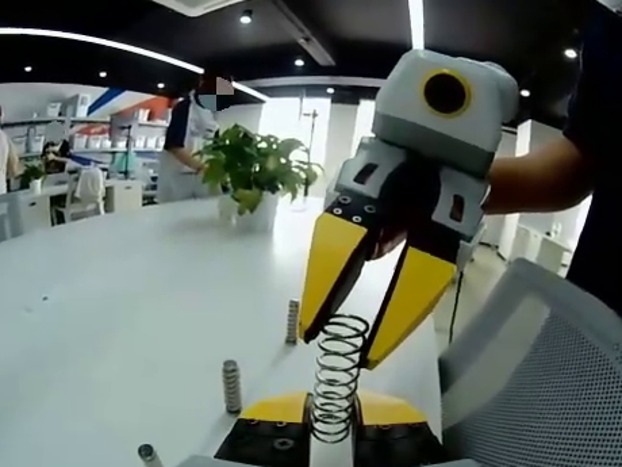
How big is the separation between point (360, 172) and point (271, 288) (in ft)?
1.25

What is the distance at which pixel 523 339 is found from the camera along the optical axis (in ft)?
0.71

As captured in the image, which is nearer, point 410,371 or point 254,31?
point 410,371

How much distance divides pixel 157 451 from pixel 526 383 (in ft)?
1.07

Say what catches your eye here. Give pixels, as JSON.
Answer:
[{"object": "grey mesh chair", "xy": [587, 439]}, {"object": "spring", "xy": [337, 372]}]

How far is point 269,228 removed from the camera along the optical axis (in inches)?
35.47

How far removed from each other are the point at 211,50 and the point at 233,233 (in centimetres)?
483.3

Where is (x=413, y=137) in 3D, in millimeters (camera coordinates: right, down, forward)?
(60, -59, 158)

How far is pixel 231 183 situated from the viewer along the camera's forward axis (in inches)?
31.96

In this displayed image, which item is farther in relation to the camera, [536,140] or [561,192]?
[536,140]

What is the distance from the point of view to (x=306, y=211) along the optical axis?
1383 millimetres

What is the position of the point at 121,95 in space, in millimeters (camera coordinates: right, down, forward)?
(-3453, -2543, 3880)

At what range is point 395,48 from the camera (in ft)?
11.86

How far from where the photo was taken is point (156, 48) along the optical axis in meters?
3.56

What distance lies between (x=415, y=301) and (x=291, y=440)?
6.1cm

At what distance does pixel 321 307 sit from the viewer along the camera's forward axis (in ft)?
0.30

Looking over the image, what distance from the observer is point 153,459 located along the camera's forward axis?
10.8cm

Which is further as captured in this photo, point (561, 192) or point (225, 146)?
point (225, 146)
